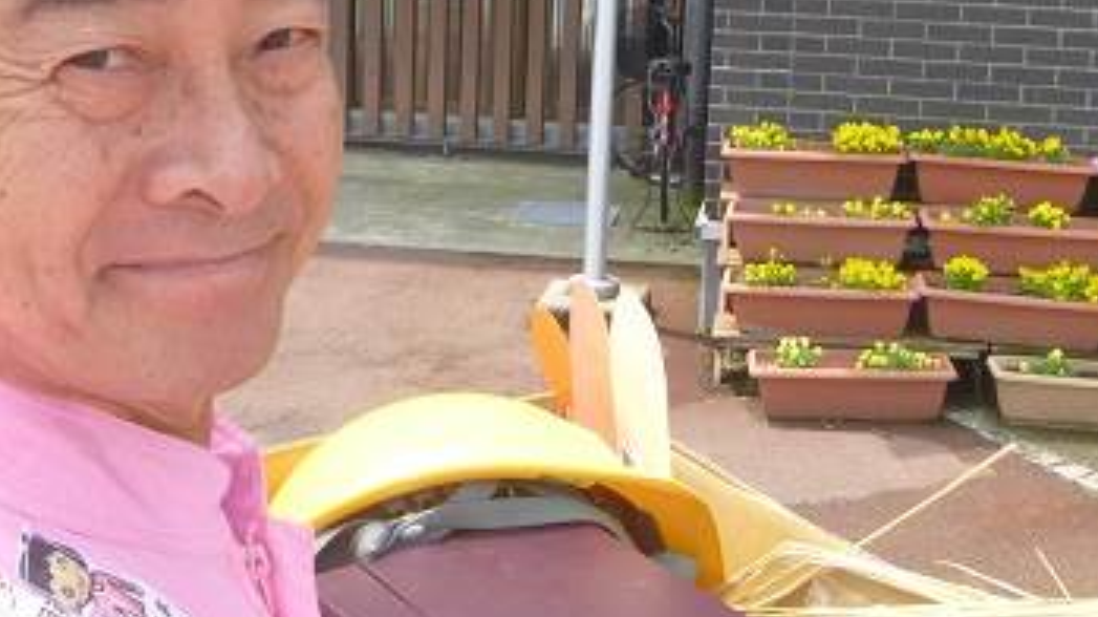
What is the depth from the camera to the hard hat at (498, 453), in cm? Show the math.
Edge pixels: (269, 461), (714, 515)
Actual span across the view: about 27.6 cm
Span in the image = sqrt((714 - 269)^2 + (515 - 461)^2) = 448 px
Focal length: about 1570 px
Depth = focal length * actual span / span in the image = 1570 * 27.6 / 448 = 96.7 cm
